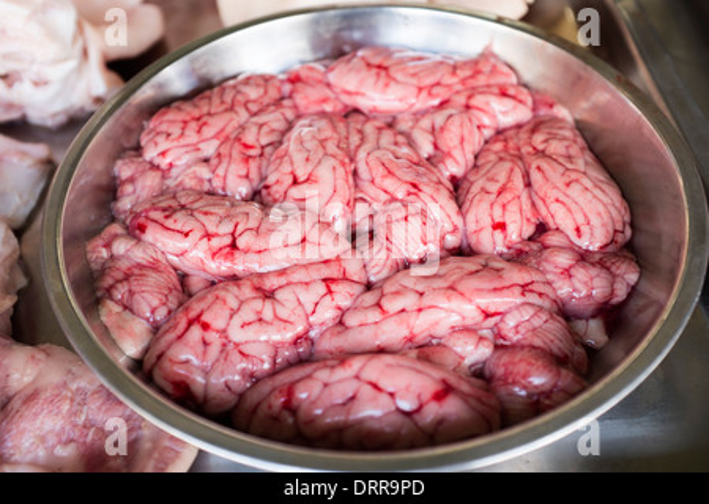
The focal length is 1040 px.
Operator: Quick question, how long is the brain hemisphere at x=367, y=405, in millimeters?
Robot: About 85 mm.
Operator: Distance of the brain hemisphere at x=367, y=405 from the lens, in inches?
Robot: About 13.3 in.
